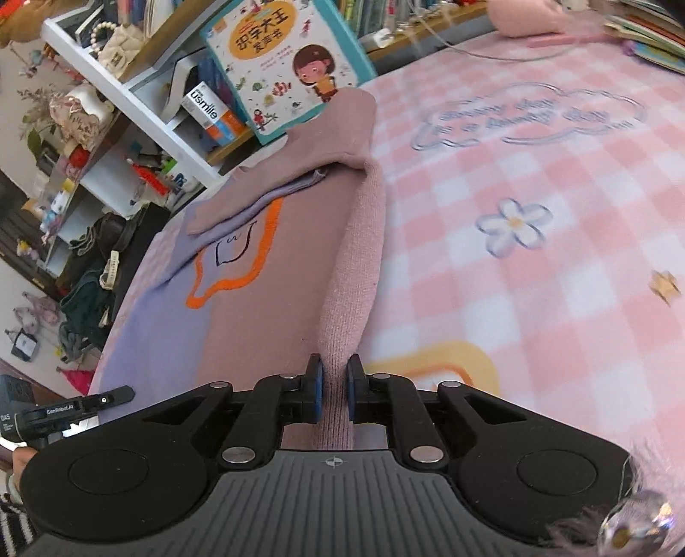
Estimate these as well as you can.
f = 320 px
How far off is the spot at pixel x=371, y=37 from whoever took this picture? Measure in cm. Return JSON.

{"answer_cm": 39.8}

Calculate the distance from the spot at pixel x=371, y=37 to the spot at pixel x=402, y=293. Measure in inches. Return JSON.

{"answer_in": 18.1}

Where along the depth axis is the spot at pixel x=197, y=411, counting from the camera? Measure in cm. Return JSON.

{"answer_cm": 6.9}

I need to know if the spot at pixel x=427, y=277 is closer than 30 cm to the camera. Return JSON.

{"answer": true}

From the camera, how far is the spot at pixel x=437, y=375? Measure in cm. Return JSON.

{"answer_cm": 14.0}

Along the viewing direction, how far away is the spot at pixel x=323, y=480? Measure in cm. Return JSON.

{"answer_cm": 5.0}

